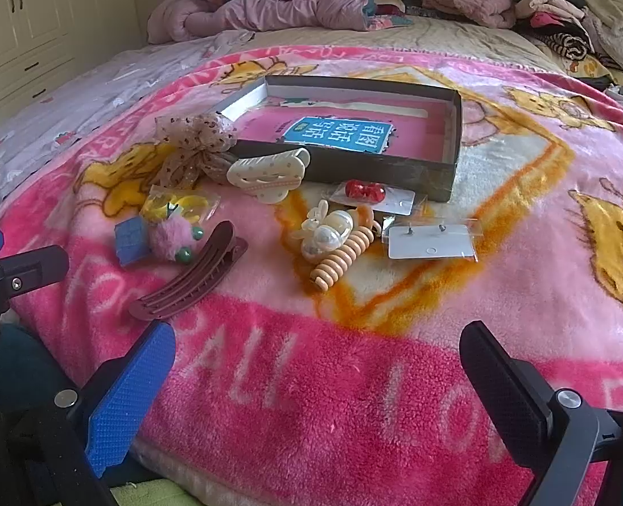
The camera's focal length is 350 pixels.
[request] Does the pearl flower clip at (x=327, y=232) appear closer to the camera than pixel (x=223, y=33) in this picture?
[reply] Yes.
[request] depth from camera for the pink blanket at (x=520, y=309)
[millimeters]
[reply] 210
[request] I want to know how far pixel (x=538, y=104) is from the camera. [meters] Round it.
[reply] 0.49
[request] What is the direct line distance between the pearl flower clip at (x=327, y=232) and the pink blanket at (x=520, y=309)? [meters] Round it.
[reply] 0.15
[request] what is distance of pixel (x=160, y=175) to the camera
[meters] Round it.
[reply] 0.37
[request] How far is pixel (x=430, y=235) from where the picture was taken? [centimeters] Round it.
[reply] 26
